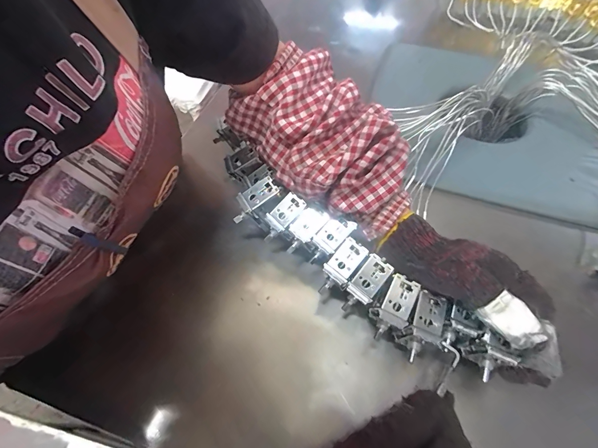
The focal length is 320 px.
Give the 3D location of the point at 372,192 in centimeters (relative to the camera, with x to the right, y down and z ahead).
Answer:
(6.3, -2.7, 27.3)

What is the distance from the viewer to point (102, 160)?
20.4 centimetres

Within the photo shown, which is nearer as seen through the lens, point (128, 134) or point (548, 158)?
point (128, 134)

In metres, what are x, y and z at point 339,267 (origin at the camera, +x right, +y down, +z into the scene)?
(0.035, 0.038, 0.279)

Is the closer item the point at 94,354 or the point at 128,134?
the point at 128,134

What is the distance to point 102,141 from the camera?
19.3 cm

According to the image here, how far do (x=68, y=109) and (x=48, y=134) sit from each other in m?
0.02

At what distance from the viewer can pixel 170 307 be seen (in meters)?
0.39

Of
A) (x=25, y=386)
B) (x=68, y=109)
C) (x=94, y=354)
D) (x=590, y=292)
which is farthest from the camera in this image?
(x=590, y=292)

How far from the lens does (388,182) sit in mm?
274

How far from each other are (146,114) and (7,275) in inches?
4.93

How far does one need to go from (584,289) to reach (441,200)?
178 mm

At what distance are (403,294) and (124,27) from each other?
0.27 meters

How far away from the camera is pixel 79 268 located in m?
0.21

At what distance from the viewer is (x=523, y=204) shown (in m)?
0.39

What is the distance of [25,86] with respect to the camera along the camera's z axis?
161 mm

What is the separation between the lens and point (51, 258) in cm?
19.8

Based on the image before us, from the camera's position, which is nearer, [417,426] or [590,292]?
[417,426]

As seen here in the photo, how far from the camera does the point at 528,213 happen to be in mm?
385

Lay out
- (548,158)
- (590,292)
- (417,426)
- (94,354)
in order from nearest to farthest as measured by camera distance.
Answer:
(417,426) < (94,354) < (590,292) < (548,158)

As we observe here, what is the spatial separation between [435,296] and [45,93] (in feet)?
0.95

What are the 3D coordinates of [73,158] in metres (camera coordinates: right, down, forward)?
(-0.138, -0.040, 0.196)

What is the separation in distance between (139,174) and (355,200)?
168mm
